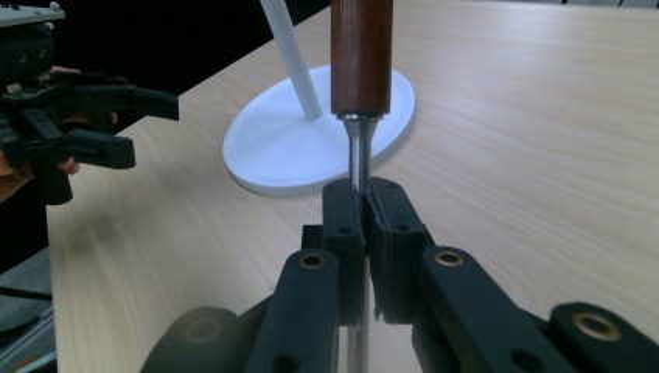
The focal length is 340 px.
Query: I want to know how far the point at 610,20 is from the handle at pixel 361,53. Report lengths in m.
Result: 0.399 m
Query: Hey, which is nearer the camera, the point at 195,280 or the handle at pixel 361,53?
Result: the handle at pixel 361,53
Query: what is distance of the point at 401,342 to the camera
Report lengths in m.
Result: 0.187 m, roughly.
